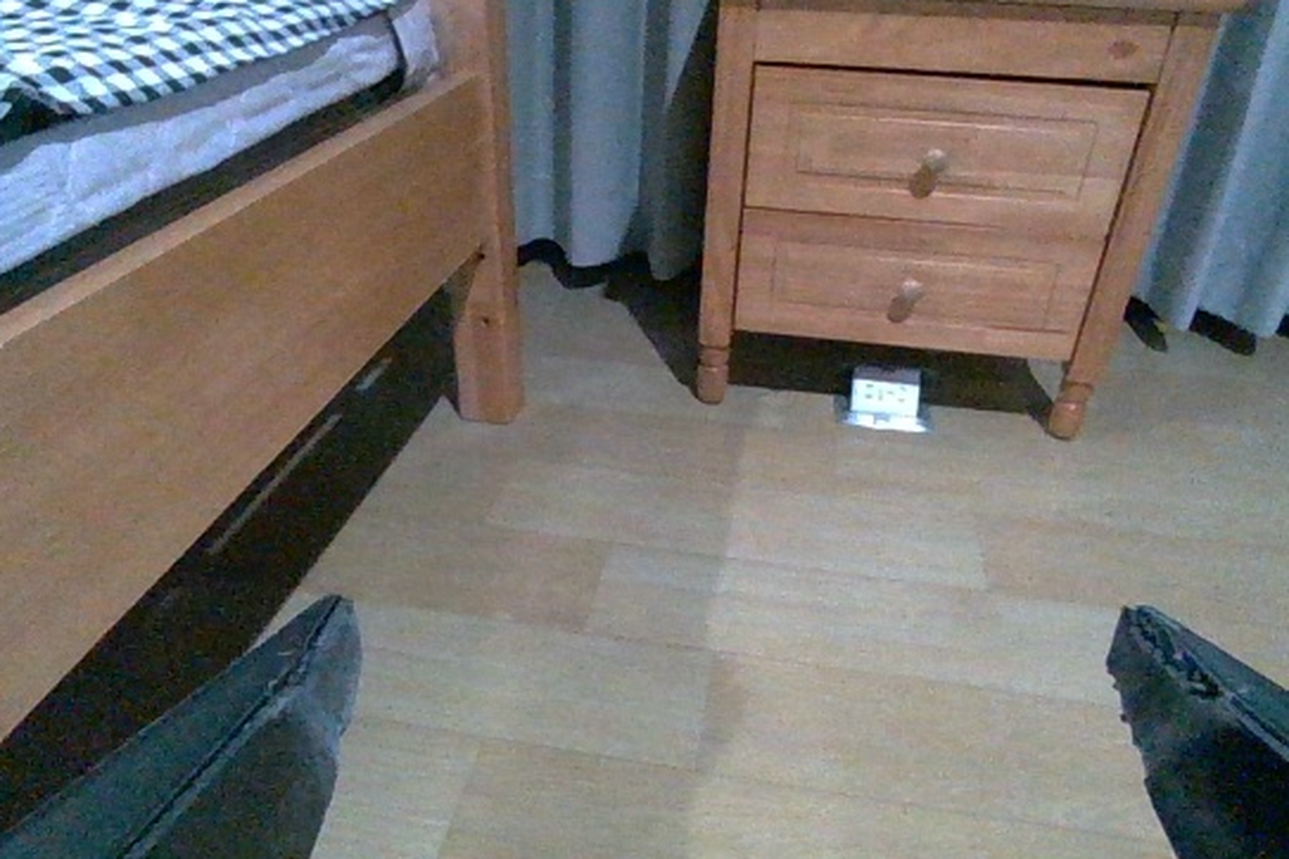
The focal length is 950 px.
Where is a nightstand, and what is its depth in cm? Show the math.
Position in the image: (945, 138)
Edge pixels: (713, 154), (1162, 200)
Size in pixels = √((1162 - 713)² + (200 - 154)²) = 451 px
Actual size ≈ 44.3 cm
Distance = focal length × actual size / size in pixels = 950 × 44.3 / 451 = 93.3 cm
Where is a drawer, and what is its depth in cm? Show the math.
Position in the image: (1024, 157)
Edge pixels: (752, 138), (1126, 165)
Size in pixels = √((1126 - 752)² + (165 - 138)²) = 375 px
Actual size ≈ 36.5 cm
Distance = focal length × actual size / size in pixels = 950 × 36.5 / 375 = 92.5 cm
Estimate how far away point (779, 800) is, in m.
0.679
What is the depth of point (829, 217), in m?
0.988
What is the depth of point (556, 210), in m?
1.325
